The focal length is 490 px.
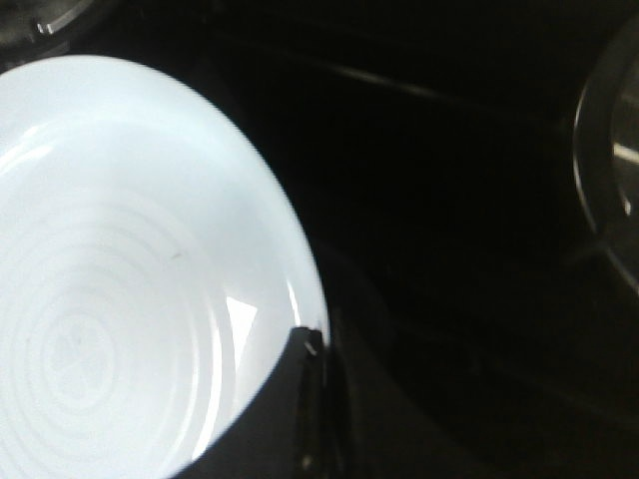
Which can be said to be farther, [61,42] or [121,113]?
[61,42]

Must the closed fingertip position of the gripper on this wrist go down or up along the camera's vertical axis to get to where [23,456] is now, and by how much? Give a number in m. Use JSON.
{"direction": "down", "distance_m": 0.036}

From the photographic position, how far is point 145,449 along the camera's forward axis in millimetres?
139

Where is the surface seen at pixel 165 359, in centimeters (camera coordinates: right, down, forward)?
(-4.3, 3.7, 14.0)

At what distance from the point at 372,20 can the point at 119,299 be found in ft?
0.580

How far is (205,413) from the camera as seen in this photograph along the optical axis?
13.6 cm

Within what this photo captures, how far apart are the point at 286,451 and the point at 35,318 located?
0.115 m

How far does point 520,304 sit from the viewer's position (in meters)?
0.193

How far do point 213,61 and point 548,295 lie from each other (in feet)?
0.636

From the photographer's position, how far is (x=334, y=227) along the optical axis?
21.8 centimetres

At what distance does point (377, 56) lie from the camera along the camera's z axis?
9.25 inches

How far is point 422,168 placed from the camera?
0.710 feet

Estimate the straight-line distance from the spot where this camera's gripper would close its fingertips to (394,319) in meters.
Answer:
0.091

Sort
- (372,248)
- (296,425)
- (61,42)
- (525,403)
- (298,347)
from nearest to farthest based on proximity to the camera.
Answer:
(296,425) < (298,347) < (525,403) < (372,248) < (61,42)

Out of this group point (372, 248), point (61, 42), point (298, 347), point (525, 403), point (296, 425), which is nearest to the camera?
point (296, 425)

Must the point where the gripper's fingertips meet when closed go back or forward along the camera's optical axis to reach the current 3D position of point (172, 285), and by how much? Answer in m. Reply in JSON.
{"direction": "forward", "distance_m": 0.025}

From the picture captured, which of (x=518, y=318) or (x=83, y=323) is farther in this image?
(x=518, y=318)

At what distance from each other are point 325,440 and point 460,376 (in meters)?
0.116

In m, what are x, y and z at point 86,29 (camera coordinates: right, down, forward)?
(-0.132, -0.114, 0.285)

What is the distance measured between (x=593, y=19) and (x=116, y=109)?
20.2cm

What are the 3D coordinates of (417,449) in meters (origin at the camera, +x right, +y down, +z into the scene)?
(0.014, 0.030, 0.067)

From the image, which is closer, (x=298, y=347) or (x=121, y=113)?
(x=298, y=347)

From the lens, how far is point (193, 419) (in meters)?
0.137

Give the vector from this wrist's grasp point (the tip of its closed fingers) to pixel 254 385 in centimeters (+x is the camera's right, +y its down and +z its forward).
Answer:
(-2.0, 1.0, 1.5)

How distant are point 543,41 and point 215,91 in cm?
15.6

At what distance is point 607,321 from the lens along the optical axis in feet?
0.606

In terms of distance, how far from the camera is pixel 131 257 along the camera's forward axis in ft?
0.475
